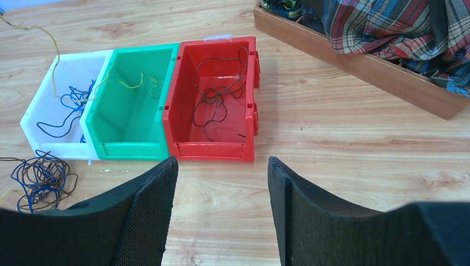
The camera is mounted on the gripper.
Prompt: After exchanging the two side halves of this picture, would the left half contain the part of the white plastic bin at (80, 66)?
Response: No.

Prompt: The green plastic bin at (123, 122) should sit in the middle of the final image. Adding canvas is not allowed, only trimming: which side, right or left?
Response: Right.

